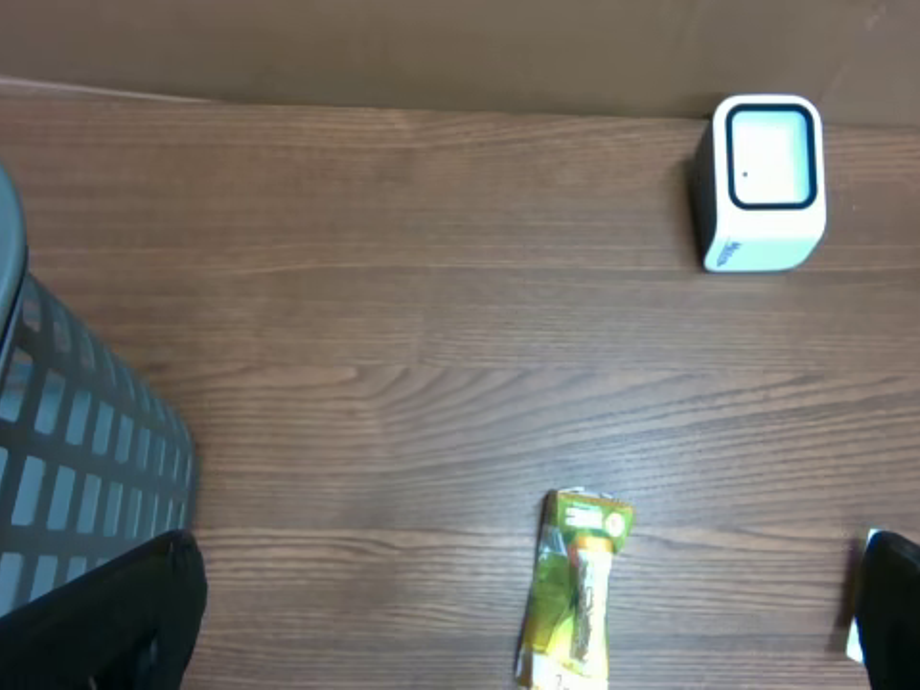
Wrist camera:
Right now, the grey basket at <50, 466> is 257 mm from the gripper tips.
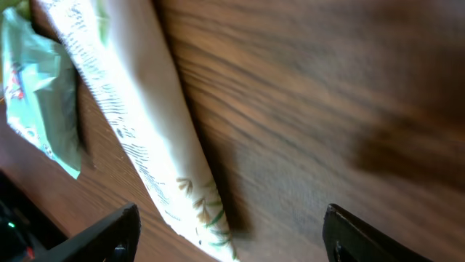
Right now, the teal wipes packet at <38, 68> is 184 mm from the gripper tips.
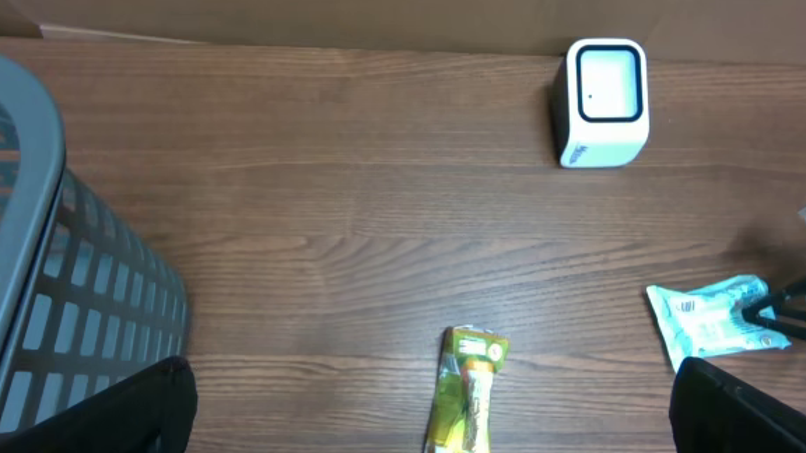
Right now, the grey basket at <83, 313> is 257 mm from the gripper tips.
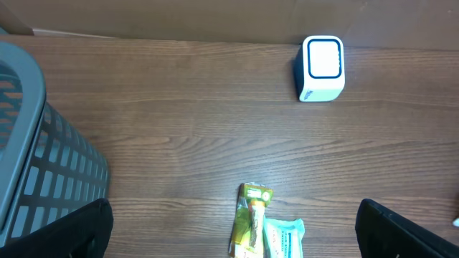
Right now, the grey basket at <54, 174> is 257 mm from the gripper tips.
